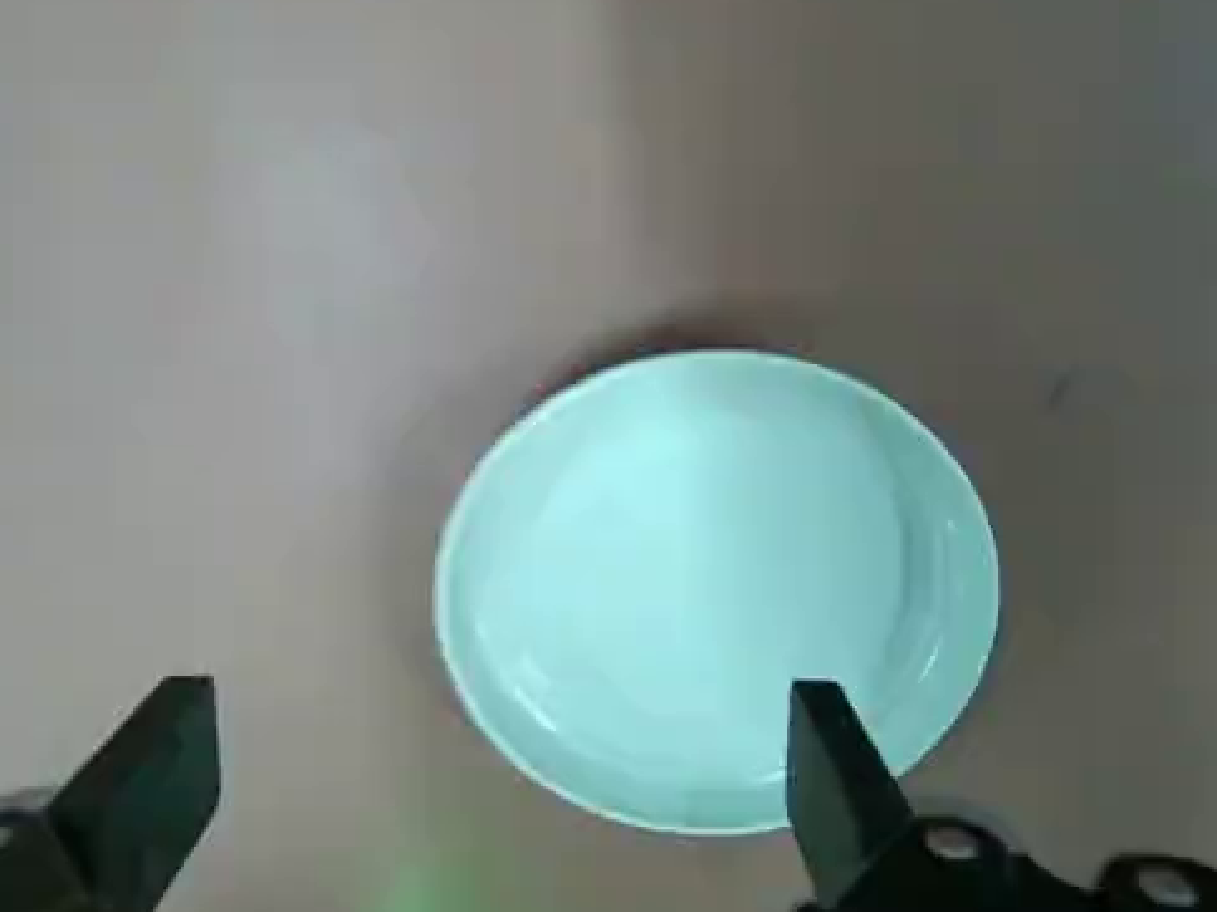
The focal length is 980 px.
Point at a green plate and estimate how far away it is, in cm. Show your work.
Position in the image: (717, 586)
Edge pixels: (433, 594), (999, 594)
Apparent size = 999 - 433 = 566 px
Real size ≈ 19.1 cm
Distance from the camera = focal length * real size / apparent size = 980 * 19.1 / 566 = 33.1 cm
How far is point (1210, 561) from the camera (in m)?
0.341
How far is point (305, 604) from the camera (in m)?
0.370
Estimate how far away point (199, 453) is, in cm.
35.1
